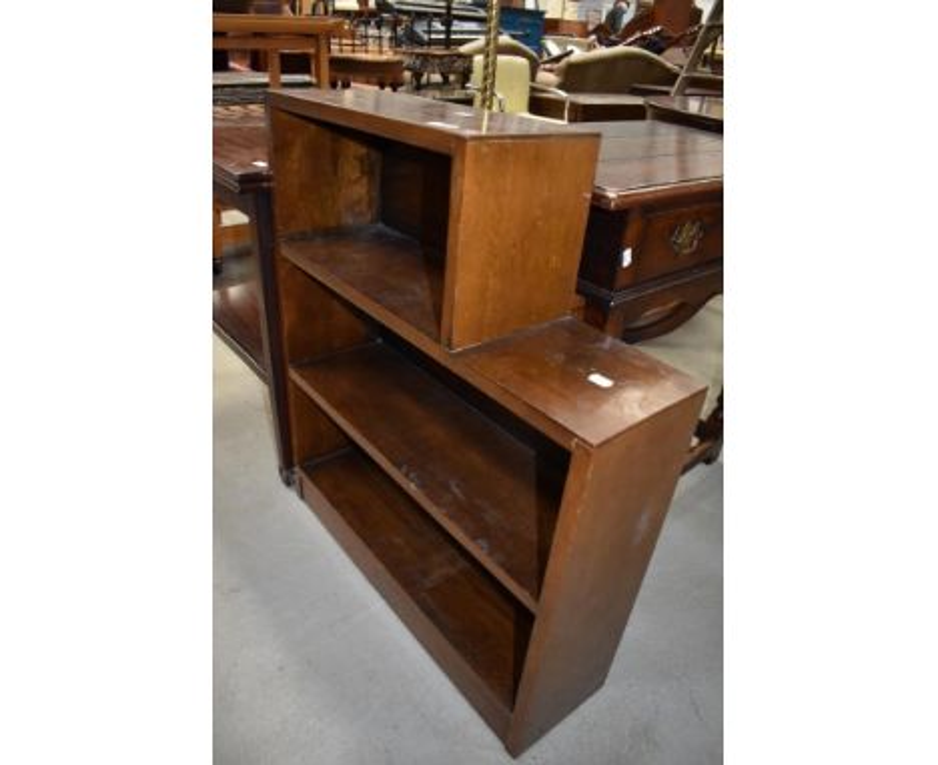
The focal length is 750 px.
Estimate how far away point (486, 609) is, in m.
1.540
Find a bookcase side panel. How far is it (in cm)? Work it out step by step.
Position in the image: (598, 565)
Endpoints: (514, 753), (698, 393)
Apparent size = √((698 - 514)² + (753 - 393)²) = 404 px
Actual size ≈ 61.8 cm
Distance from the camera = focal length · actual size / apparent size = 750 · 61.8 / 404 = 114.7 cm
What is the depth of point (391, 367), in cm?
178.7
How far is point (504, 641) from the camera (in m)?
1.468
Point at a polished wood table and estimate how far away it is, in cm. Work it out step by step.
Position in the image: (656, 237)
Endpoints: (648, 121), (688, 465)
Apparent size = √((688 - 648)² + (465 - 121)²) = 346 px
Actual size ≈ 64.2 cm
Distance from the camera = focal length · actual size / apparent size = 750 · 64.2 / 346 = 139.2 cm
